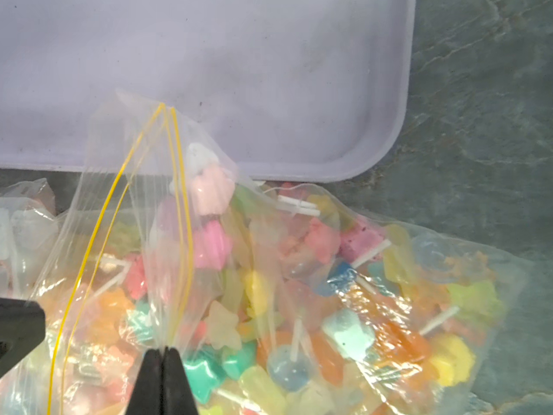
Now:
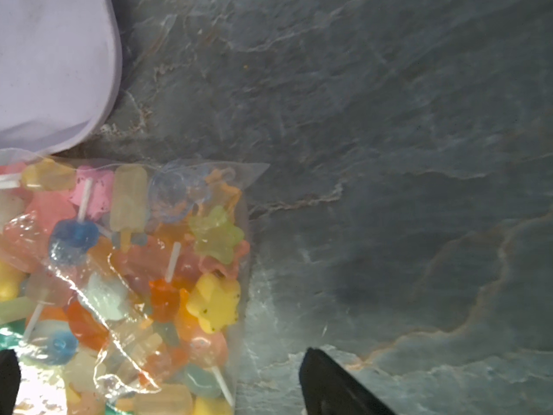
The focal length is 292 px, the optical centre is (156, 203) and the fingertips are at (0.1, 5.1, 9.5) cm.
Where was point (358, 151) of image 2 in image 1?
[533, 254]
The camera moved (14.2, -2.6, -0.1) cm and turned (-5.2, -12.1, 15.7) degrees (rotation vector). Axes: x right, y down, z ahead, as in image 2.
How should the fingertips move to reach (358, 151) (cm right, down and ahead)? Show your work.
In image 1: (533, 254)
Lens distortion: small
Corrected for the turn = (533, 254) rotated by (5.2, 12.1, -15.7) degrees = (763, 85)
Shift in x = 763 - 358 = 405 px
Pixels from centre = 763 - 156 = 607 px
Depth = (focal length * move right - pixels from centre * move ahead) / shift = (292 * 14.2 - 607 * (-0.1)) / 405 = (4146.4 - (-60.7)) / 405 = 4207.1 / 405 = 10.4 cm
Right of the camera: about 7.2 cm
Down from the camera: about -1.7 cm
From the fingertips = (right, down, depth) - fingertips = (7.2, -1.7, 10.4) - (0.1, 5.1, 9.5) = (7.1, -6.8, 0.9) cm
Between the fingers? no
